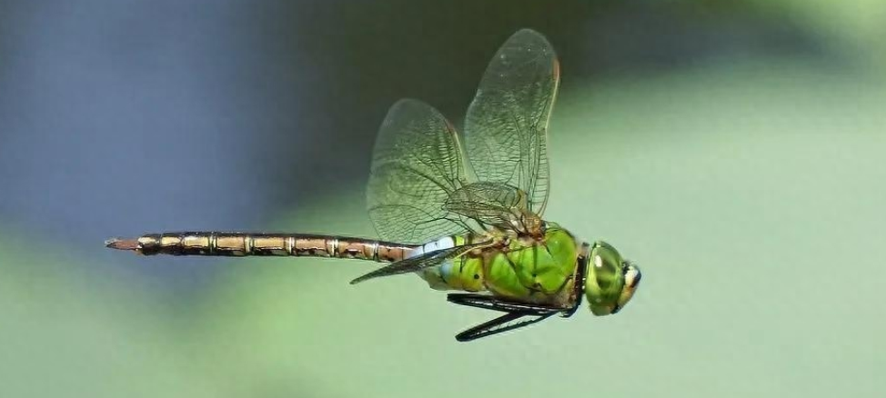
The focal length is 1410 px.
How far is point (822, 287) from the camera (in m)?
0.24
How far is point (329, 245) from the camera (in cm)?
19.5
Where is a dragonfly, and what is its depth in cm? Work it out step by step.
Position in the image: (462, 207)
Opposite edges: (105, 243), (629, 262)
Apparent size = sqrt((629 - 105)^2 + (262 - 243)^2) = 524 px
True size: about 7.1 cm
Depth = focal length * true size / apparent size = 1410 * 7.1 / 524 = 19.1 cm
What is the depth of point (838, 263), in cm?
23.9
